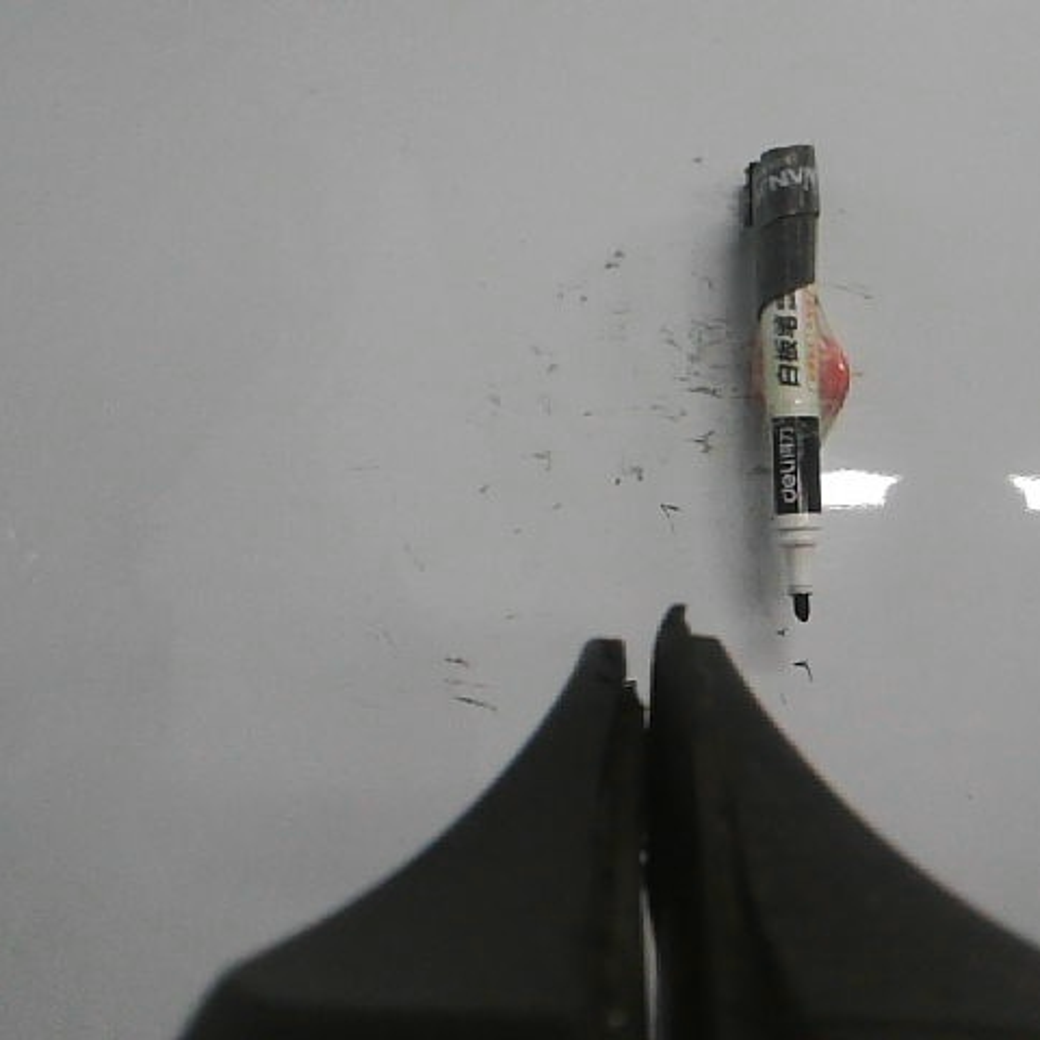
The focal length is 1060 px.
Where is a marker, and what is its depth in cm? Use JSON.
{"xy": [783, 193], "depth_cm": 30.7}
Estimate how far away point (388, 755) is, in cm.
32.8
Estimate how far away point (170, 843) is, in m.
0.33
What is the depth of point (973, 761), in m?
0.32
